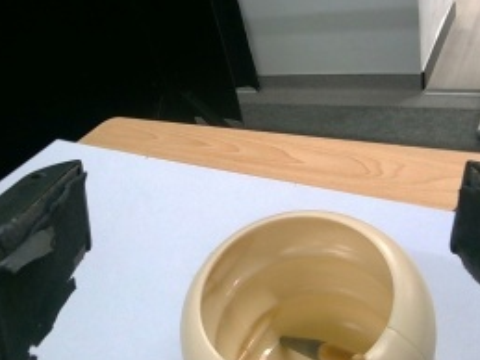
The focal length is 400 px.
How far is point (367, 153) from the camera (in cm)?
40.6
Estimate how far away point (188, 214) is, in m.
0.376
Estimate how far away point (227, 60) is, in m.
1.416
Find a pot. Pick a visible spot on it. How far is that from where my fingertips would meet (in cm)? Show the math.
Where the fingertips would meet: pixel (262, 182), depth ≈ 11.2 cm
Pot: pixel (312, 307), depth ≈ 22.4 cm
Forward = object depth − fingertip depth = 22.4 − 11.2 = 11.2 cm
Right of the fingertips ≈ 3.6 cm
Down from the fingertips ≈ 7.6 cm
Straight-line distance = √(forward² + right² + down²) = √(11.2² + 3.6² + 7.6²) = 14.0 cm
